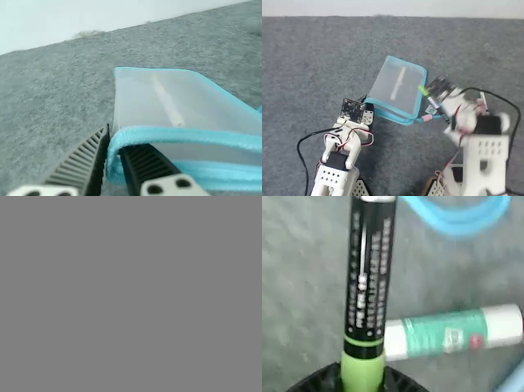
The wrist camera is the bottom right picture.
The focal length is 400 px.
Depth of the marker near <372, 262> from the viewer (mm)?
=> It's 106 millimeters away.
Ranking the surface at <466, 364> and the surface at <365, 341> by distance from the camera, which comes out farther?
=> Probably the surface at <466, 364>.
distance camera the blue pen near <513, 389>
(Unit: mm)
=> Depth: 253 millimeters.
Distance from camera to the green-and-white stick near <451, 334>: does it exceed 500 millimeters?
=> No
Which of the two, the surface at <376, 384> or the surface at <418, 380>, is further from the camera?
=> Farther: the surface at <418, 380>
